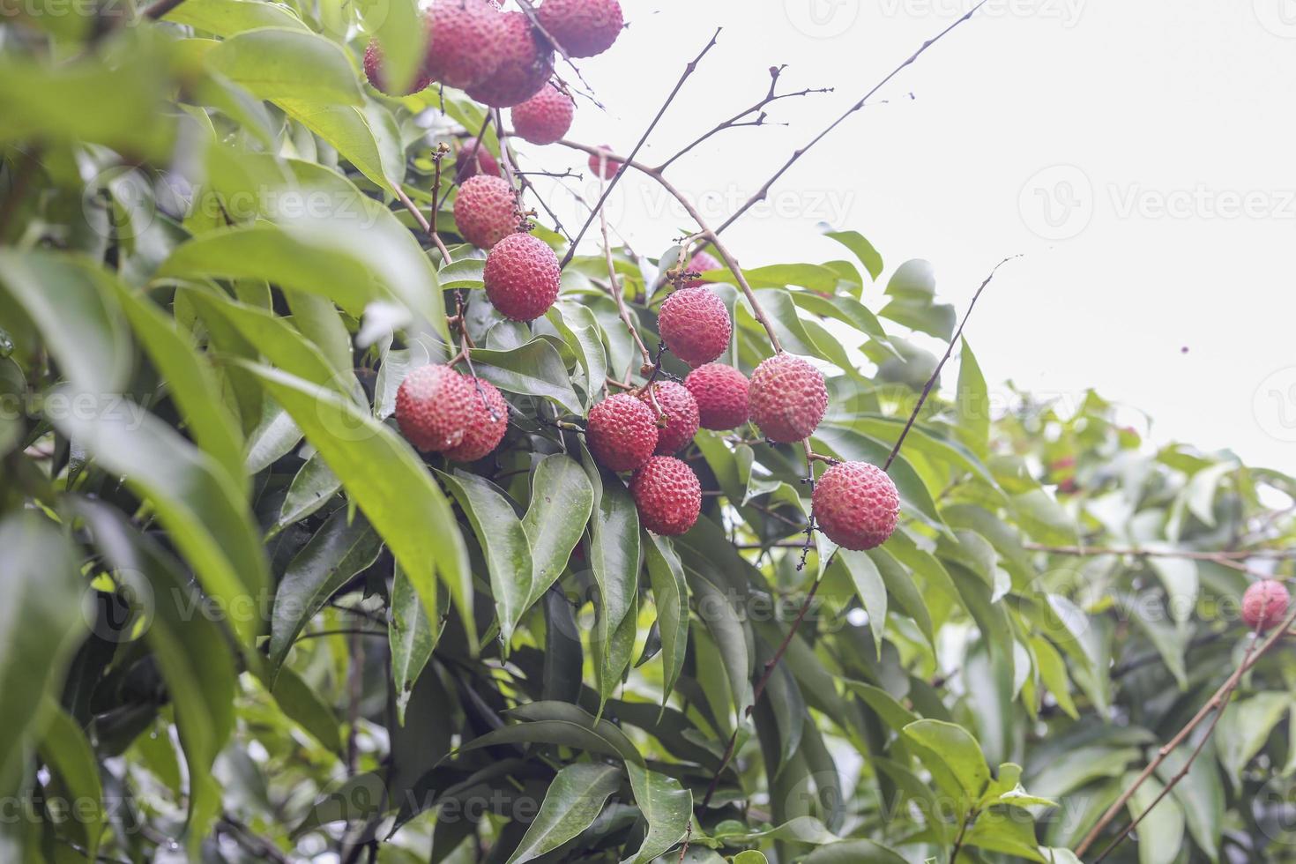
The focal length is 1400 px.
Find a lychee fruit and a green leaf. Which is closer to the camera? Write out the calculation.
Lychee fruit: pixel (515, 65), depth ≈ 58.1 cm
Green leaf: pixel (385, 487), depth ≈ 43.7 cm
Comparison: 43.7 < 58.1
Closer: green leaf
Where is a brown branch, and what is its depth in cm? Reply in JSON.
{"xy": [637, 148], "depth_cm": 60.2}
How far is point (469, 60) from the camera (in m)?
0.56
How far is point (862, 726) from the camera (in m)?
0.78
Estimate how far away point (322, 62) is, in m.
0.51
